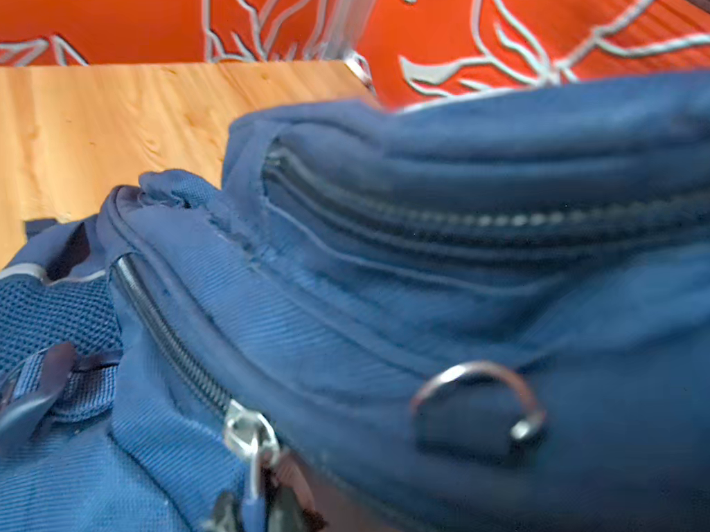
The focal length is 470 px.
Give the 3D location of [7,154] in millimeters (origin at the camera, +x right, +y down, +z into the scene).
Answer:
(-326, -98, 375)

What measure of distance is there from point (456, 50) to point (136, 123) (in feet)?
1.298

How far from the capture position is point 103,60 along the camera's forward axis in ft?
1.800

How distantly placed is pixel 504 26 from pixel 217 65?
0.346 metres

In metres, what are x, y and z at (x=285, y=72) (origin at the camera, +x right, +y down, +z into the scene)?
(-0.104, -0.257, 0.643)

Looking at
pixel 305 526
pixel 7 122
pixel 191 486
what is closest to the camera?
pixel 305 526

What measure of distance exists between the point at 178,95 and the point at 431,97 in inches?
13.05

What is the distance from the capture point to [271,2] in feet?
2.079

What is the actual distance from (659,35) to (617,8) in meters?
0.044

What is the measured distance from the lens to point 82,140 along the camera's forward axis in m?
0.421

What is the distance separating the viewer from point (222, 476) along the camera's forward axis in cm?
11.2

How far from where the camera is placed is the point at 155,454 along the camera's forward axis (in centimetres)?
12.0

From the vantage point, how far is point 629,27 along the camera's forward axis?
0.472 meters

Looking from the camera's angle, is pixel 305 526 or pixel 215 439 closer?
pixel 305 526

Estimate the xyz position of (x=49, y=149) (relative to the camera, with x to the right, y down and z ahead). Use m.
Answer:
(-0.299, -0.107, 0.399)

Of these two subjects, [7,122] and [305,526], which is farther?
[7,122]

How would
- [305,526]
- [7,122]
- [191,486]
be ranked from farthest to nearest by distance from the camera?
[7,122]
[191,486]
[305,526]

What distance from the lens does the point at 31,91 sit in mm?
433

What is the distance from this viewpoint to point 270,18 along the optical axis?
651 mm

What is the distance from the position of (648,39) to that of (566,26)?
7.4 centimetres

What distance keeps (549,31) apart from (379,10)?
0.851 feet

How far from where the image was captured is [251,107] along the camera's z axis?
56.1cm
